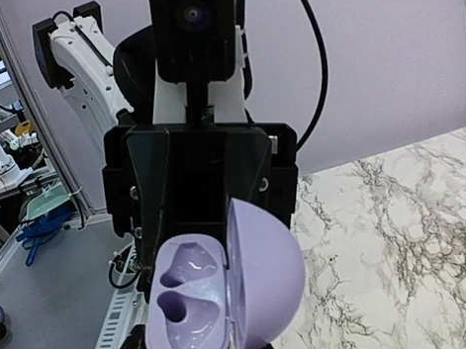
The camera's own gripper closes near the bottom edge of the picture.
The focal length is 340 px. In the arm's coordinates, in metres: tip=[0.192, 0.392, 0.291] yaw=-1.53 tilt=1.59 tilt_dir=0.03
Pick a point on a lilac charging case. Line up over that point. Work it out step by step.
Lilac charging case: at (202, 299)
Spot straight below the gripper: (196, 338)
Offset right in the picture ≈ 0.009 m
Offset up in the picture ≈ -0.006 m (measured in the arm's xy plane; from this camera angle, the point appears above the landing spot)
Picture right, in the arm's axes = (cos(yaw), sin(yaw)) = (cos(-1.53), sin(-1.53)) = (0.041, -0.999)
Picture up, in the arm's axes = (-sin(yaw), cos(yaw)) = (0.999, 0.041)
Move = offset right × picture right + offset up × picture up = 0.009 × (0.041, -0.999) + (-0.006) × (0.999, 0.041) = (-0.006, -0.009) m
New position = tip + move = (0.192, 0.392) + (-0.006, -0.009) = (0.186, 0.383) m
Length of the move = √((-0.006)² + (-0.009)²) = 0.011 m
Lined up before moving (within 0.02 m)? 0.011 < 0.02, so yes
